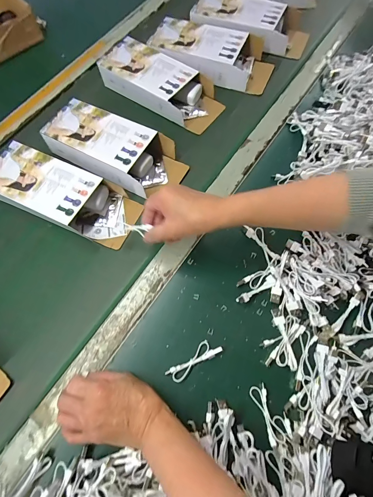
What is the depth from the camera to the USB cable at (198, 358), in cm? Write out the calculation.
Opposite edges: (172, 380), (220, 346)
Physical span across the line of sight ~ 7.7 cm
Span in the image = sqrt((220 - 172)**2 + (380 - 346)**2) = 59 px
Focal length ~ 280 px
Distance = focal length * physical span / span in the image = 280 * 7.7 / 59 = 36.5 cm
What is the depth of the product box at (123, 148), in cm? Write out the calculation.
Opposite edges: (52, 117), (181, 181)
Physical span across the line of sight ~ 25.7 cm
Span in the image = sqrt((181 - 52)**2 + (181 - 117)**2) = 144 px
Distance = focal length * physical span / span in the image = 280 * 25.7 / 144 = 50.0 cm
